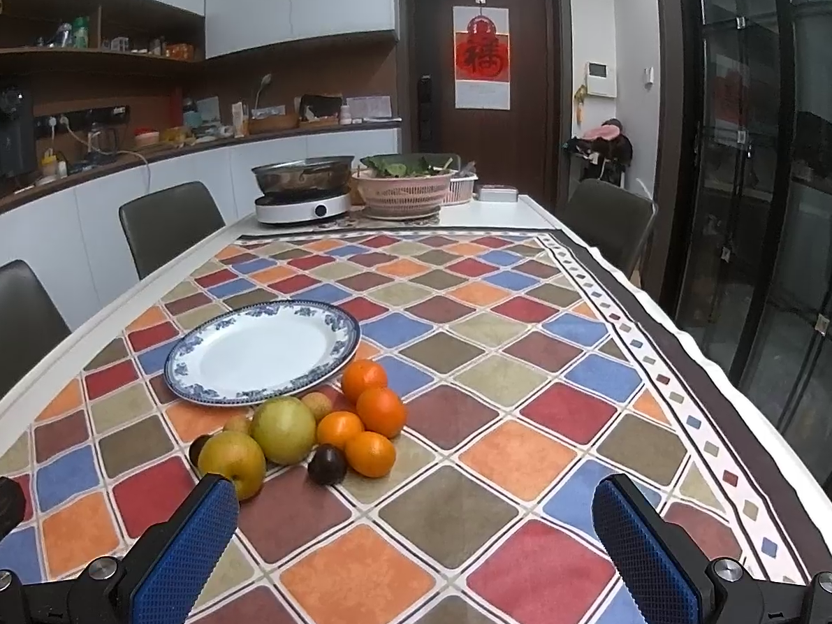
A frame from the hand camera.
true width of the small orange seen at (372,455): 35mm
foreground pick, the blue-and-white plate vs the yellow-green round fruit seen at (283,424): The yellow-green round fruit
